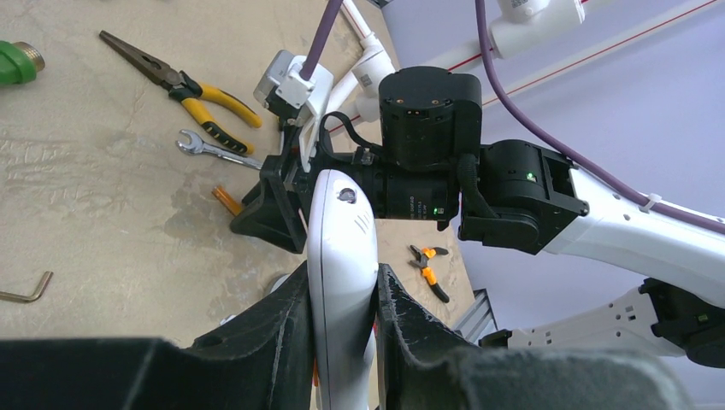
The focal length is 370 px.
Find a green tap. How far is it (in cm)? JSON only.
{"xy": [21, 59], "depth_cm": 24.4}
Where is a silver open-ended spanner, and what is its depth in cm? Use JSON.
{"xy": [195, 147], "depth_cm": 35.5}
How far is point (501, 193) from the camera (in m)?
0.258
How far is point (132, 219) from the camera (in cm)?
29.4
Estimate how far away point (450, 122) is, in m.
0.233
